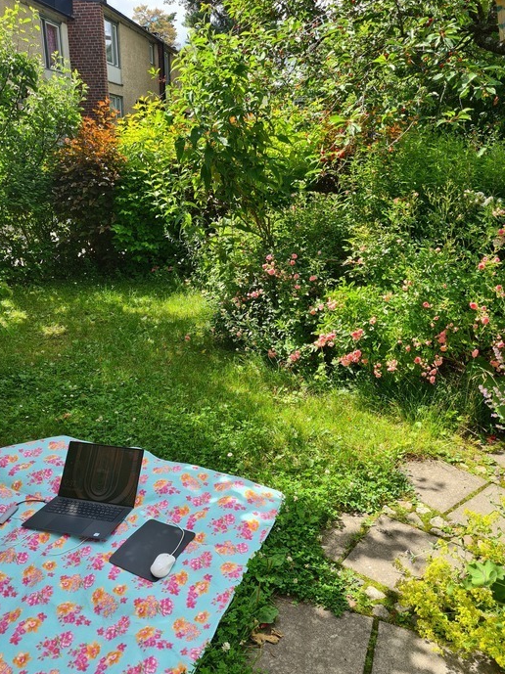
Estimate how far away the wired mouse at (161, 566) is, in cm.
191.7
